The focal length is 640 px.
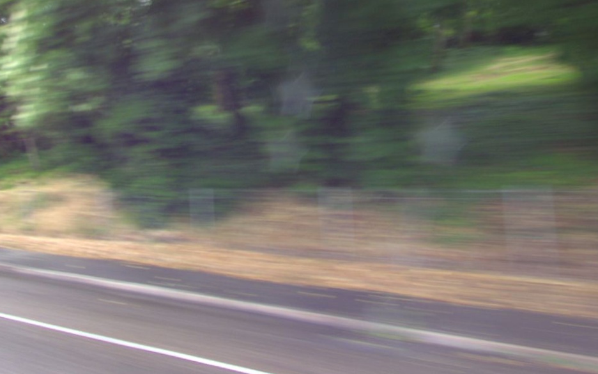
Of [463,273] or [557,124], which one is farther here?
[557,124]

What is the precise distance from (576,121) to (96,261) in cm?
870

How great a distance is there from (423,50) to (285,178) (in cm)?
393

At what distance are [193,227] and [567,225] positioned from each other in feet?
18.6

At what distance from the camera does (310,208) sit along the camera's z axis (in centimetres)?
1103

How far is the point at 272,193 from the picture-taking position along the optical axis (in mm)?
11731

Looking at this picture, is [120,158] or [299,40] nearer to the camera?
[299,40]

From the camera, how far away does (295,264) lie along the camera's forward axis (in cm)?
958

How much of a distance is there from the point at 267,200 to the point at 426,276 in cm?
368

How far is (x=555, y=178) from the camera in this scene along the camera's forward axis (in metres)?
9.81

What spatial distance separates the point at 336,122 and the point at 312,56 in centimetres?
187

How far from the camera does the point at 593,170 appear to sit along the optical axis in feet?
31.4

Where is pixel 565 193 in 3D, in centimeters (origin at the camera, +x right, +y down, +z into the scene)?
(342, 7, 933)

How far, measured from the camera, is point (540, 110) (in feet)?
44.2

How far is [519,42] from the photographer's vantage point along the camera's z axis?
3327cm

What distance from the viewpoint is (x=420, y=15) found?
840 cm

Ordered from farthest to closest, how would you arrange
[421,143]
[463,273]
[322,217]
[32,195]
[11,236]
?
[32,195] → [11,236] → [322,217] → [421,143] → [463,273]

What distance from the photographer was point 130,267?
34.4 ft

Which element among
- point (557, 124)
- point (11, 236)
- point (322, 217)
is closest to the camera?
point (322, 217)

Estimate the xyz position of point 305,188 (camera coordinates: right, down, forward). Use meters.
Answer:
(0.07, 0.02, 10.95)

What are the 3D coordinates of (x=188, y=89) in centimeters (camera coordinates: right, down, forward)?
(-187, -161, 1062)

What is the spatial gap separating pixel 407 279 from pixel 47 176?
42.1 feet

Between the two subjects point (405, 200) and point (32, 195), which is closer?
point (405, 200)
